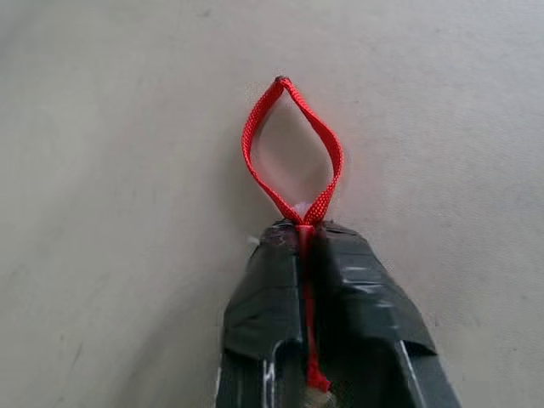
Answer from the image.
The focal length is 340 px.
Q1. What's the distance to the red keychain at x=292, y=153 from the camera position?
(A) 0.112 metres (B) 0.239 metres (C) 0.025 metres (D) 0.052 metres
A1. A

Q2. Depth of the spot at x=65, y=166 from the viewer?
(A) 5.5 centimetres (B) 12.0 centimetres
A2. B

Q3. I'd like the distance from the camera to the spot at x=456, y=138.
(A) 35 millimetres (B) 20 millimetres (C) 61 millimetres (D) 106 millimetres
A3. D

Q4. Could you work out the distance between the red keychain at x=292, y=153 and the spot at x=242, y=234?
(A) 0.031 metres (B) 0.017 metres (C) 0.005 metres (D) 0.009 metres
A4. A

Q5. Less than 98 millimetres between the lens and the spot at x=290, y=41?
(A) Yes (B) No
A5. B

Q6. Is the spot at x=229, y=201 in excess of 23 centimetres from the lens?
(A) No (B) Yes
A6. A

